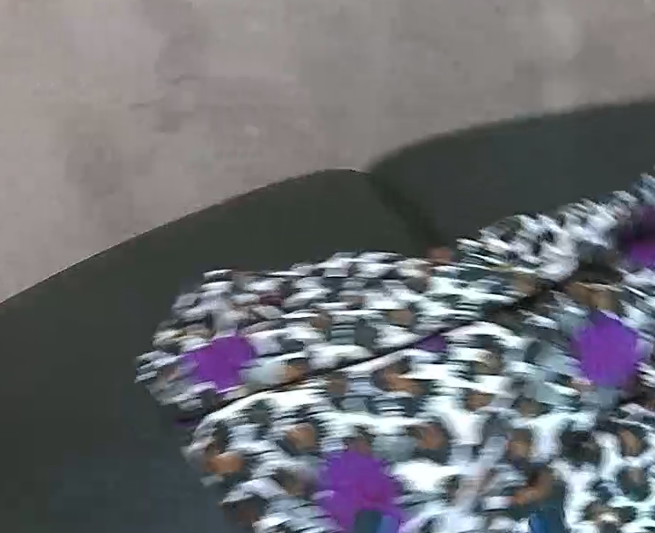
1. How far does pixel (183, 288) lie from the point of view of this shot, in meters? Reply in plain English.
The distance from the camera to pixel (183, 288) is 0.290 meters.
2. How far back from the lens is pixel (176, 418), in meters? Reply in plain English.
Pixel (176, 418) is at a depth of 0.227 meters.
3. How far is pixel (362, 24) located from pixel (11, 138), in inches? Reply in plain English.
The estimated distance from pixel (11, 138) to pixel (362, 24) is 8.7 inches.
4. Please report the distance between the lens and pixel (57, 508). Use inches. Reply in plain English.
Pixel (57, 508) has a depth from the camera of 8.1 inches.
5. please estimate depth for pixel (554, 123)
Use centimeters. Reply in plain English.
Pixel (554, 123) lies at roughly 35.6 centimeters from the camera.
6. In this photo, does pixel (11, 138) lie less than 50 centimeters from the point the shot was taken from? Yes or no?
Yes.
